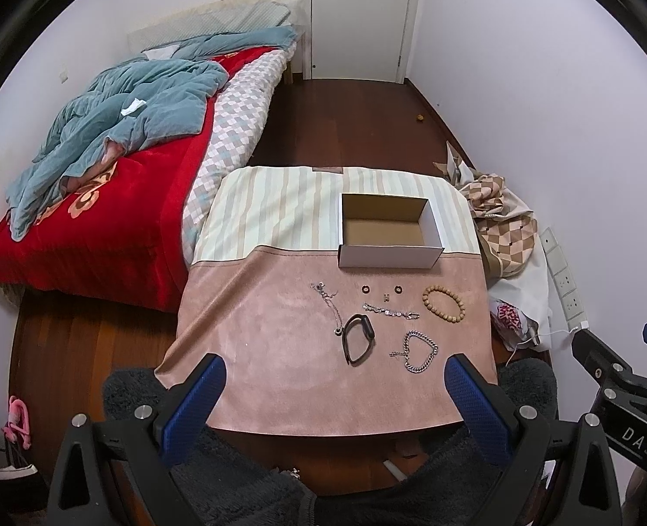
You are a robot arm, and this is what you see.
<question>What depth would a depth sensor at the camera report for point (359, 59)?</question>
<answer>1.839 m</answer>
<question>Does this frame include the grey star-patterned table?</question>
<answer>No</answer>
<question>Find an open cardboard box. Give the pixel, then the depth in metres.</question>
<answer>(390, 230), 0.517 m</answer>
<question>Please report the distance between the lens and point (406, 76).</question>
<answer>1.957 m</answer>
<question>Length of the straight line joining the cloth-covered table near (267, 365) and point (254, 341)?</question>
<answer>0.044 m</answer>
